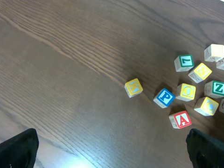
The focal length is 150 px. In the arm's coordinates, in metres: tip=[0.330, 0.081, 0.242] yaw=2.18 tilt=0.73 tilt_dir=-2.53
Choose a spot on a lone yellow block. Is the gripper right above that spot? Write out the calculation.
Lone yellow block: pixel (134, 87)
Going straight down, the gripper lands at: (111, 130)
Error right in the image ~ 0.051 m
Error up in the image ~ 0.090 m
Image right, in the arm's axes = (cos(yaw), sin(yaw)) = (cos(2.18), sin(2.18)) = (-0.572, 0.820)
Image up, in the arm's axes = (-sin(yaw), cos(yaw)) = (-0.820, -0.572)
Move = error right * image right + error up * image up = 0.051 * (-0.572, 0.820) + 0.090 * (-0.820, -0.572) = (-0.103, -0.010) m
Goal = tip + move = (0.330, 0.081) + (-0.103, -0.010) = (0.227, 0.071) m
Distance to move = sqrt((-0.103)**2 + (-0.010)**2) = 0.103 m
Lined up (within 0.02 m)? 0.103 >= 0.02, so no
